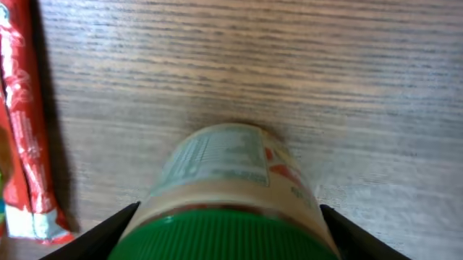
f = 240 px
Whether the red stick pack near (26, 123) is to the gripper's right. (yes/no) No
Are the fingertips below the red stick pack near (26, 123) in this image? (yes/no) Yes
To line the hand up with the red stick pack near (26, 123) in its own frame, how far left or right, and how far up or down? Left: 9.3 cm, up: 2.9 cm
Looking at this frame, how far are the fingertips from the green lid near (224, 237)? Approximately 4.4 cm
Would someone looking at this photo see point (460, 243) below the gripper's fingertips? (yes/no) Yes
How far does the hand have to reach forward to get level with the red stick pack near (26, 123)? Approximately 2.5 cm
